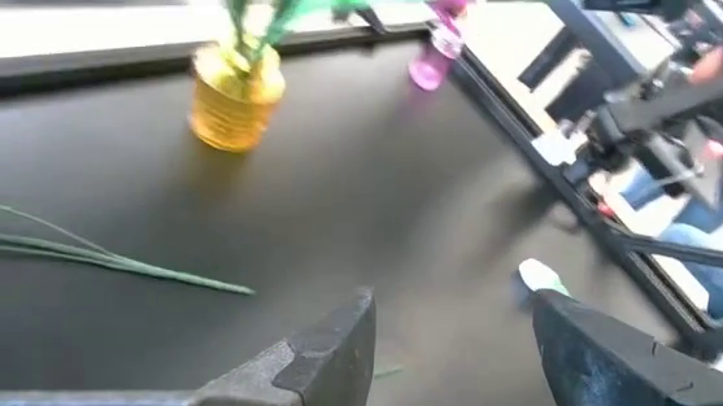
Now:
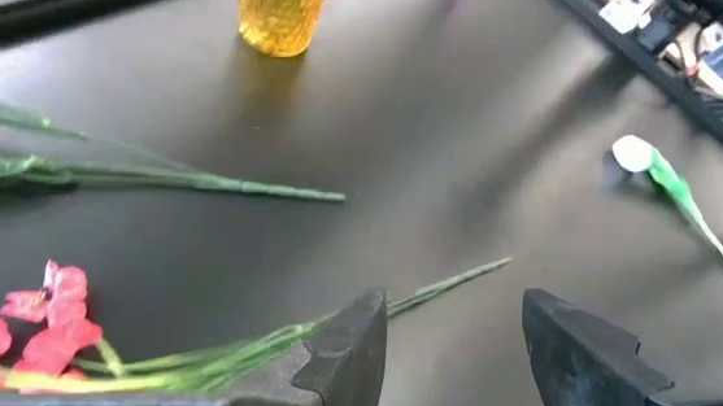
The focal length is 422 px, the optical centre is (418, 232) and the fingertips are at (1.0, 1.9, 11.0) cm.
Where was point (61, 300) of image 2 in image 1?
out of view
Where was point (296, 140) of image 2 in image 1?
[217, 230]
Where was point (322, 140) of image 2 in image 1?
[245, 233]
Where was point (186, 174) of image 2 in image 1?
[95, 253]
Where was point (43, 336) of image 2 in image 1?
out of view
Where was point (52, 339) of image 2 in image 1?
out of view
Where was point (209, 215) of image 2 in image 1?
[112, 292]
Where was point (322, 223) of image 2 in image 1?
[226, 312]
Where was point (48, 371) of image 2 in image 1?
out of view
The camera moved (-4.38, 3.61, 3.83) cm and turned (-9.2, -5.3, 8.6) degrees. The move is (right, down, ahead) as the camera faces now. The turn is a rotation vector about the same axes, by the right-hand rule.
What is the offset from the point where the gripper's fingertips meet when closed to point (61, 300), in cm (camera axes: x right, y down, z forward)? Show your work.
Match in image 1: out of view, so can't triangulate
Depth ≈ 21.6 cm
Right of the camera ≈ -18.6 cm
Down from the camera ≈ 3.5 cm
Offset = (right, down, depth) - fingertips = (-18.6, 3.5, 21.6) - (1.0, 1.9, 11.0) = (-19.6, 1.6, 10.6) cm
Between the fingers? no
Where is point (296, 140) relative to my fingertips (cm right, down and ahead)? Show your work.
Match in image 1: (217, 230)
Lens distortion: small
With the camera's turn undone = (217, 230) rotated by (9.2, 5.3, -8.6) degrees = (258, 190)
Disparity in y = 190 - 140 = 50 px
Pixels from centre = 190 - 232 = -42 px
Depth = (focal length · move down - pixels from centre · move ahead) / disparity = (422 · 3.61 - (-42) · 3.83) / 50 = (1523.42 - (-160.86)) / 50 = 1684.28 / 50 = 33.7 cm
Right of the camera = (x - centre x) · depth / focal length = (296 - 418) · 33.7 / 422 = -9.7 cm
Down from the camera = (y - centre y) · depth / focal length = (140 - 232) · 33.7 / 422 = -7.3 cm
Offset = (right, down, depth) - fingertips = (-9.7, -7.3, 33.7) - (1.0, 1.9, 11.0) = (-10.7, -9.2, 22.7) cm
Between the fingers? no
